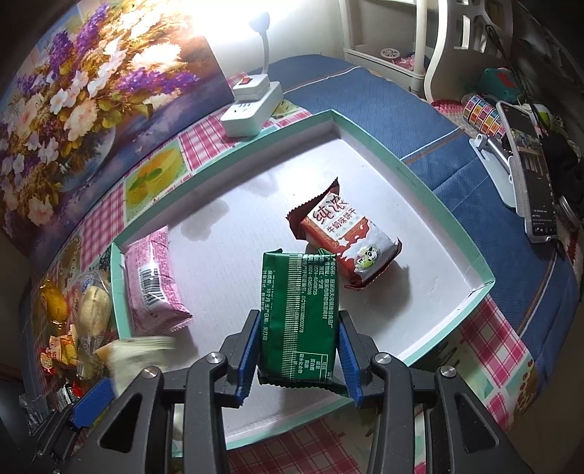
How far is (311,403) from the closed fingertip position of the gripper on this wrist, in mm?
71

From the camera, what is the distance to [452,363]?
0.424 ft

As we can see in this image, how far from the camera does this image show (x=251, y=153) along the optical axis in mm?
211

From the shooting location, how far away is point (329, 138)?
0.226 metres

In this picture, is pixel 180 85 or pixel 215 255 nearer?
pixel 215 255

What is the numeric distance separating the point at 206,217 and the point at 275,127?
14.6cm

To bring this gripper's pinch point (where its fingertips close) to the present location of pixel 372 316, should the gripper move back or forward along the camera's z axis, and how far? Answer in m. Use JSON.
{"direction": "forward", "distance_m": 0.025}

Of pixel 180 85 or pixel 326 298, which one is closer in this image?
pixel 326 298

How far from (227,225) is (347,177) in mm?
123

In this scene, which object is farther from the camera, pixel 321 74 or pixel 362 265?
pixel 321 74

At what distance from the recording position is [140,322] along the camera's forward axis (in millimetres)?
149

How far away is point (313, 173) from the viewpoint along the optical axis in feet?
0.692

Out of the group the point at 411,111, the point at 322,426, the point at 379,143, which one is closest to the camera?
the point at 322,426

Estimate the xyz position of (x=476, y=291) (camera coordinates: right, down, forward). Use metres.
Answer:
(0.143, 0.027, 0.134)

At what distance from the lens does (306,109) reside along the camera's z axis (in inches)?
10.27

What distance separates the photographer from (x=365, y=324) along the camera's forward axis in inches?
6.01

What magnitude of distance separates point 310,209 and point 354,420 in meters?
0.164

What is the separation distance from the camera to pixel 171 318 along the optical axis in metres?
0.154

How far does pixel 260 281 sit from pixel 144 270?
102mm

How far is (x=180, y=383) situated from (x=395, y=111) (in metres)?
0.351

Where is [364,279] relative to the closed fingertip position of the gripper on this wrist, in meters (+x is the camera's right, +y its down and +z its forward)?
(0.043, -0.022, 0.012)

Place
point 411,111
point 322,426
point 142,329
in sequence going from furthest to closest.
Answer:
point 411,111 → point 142,329 → point 322,426

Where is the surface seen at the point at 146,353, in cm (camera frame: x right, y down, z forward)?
(-10.6, 6.9, 12.3)

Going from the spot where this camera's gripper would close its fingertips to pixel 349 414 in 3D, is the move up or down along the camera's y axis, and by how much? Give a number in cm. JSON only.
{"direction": "down", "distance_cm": 7.9}

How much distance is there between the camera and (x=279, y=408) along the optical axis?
139 millimetres

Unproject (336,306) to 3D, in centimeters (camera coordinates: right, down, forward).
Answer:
(2.0, 2.4, 10.7)

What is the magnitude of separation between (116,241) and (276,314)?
219 mm
